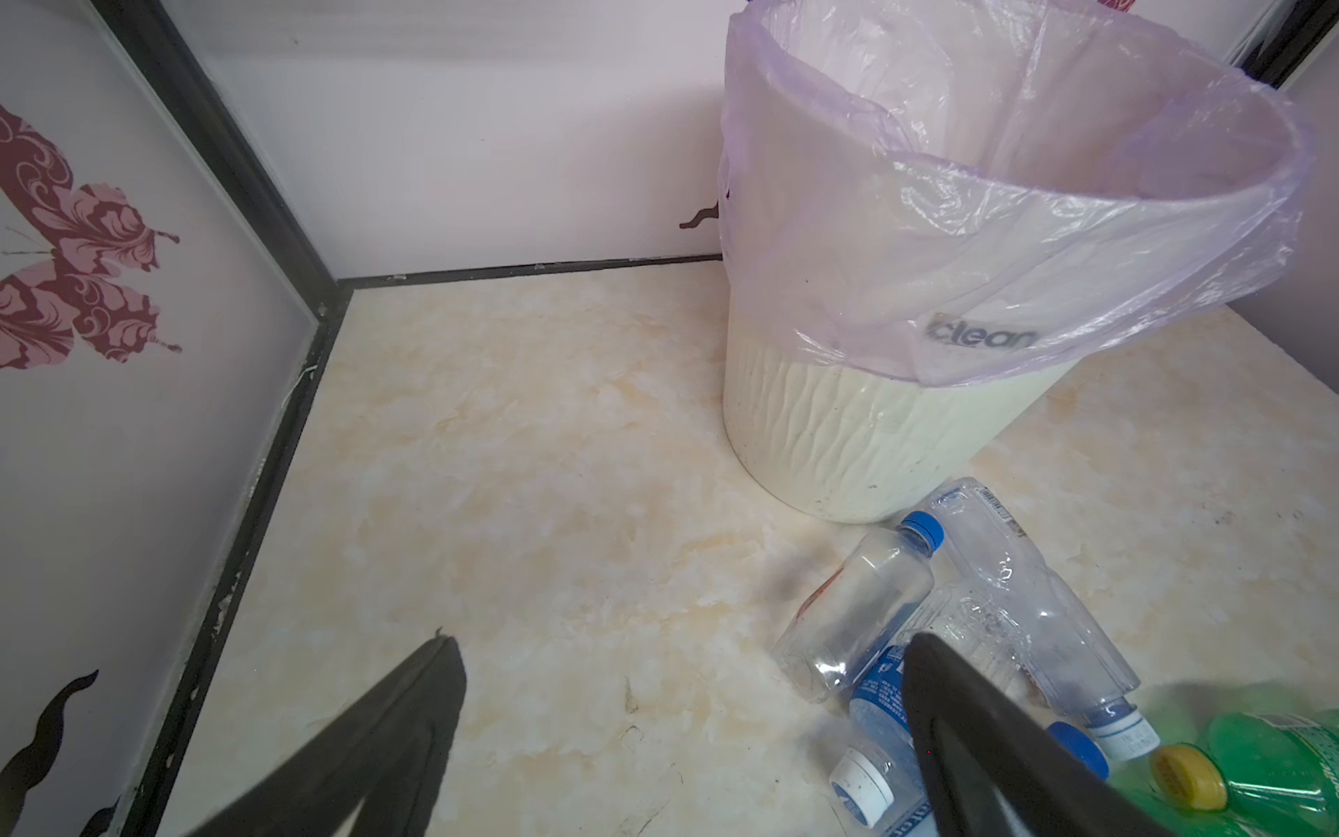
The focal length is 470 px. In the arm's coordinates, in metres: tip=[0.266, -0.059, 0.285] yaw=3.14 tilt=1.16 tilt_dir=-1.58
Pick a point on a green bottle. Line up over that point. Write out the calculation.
Green bottle: at (1220, 777)
Going straight down, the gripper lands at: (669, 772)
Error right in the image ≈ 0.329 m
Error up in the image ≈ -0.008 m
Image right, in the arm's axes = (cos(yaw), sin(yaw)) = (cos(3.14), sin(3.14)) = (-1.000, 0.002)
Image up, in the arm's axes = (-sin(yaw), cos(yaw)) = (-0.002, -1.000)
Move = error right · image right + error up · image up = 0.329 · (-1.000, 0.002) + (-0.008) · (-0.002, -1.000) = (-0.329, 0.009) m
New position = tip + move = (0.266, -0.059) + (-0.329, 0.009) = (-0.063, -0.050) m
Length of the move = √((-0.329)² + 0.009²) = 0.329 m
Already lined up (within 0.02 m)? 0.329 ≥ 0.02, so no
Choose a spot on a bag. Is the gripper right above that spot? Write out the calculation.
Bag: at (1025, 257)
Going straight down, the gripper lands at: (669, 772)
Error right in the image ≈ 0.137 m
Error up in the image ≈ 0.132 m
Image right, in the arm's axes = (cos(yaw), sin(yaw)) = (cos(3.14), sin(3.14)) = (-1.000, 0.002)
Image up, in the arm's axes = (-sin(yaw), cos(yaw)) = (-0.002, -1.000)
Move = error right · image right + error up · image up = 0.137 · (-1.000, 0.002) + 0.132 · (-0.002, -1.000) = (-0.137, -0.132) m
New position = tip + move = (0.266, -0.059) + (-0.137, -0.132) = (0.129, -0.191) m
Length of the move = √((-0.137)² + (-0.132)²) = 0.190 m
Lined up (within 0.02 m)? 0.190 ≥ 0.02, so no
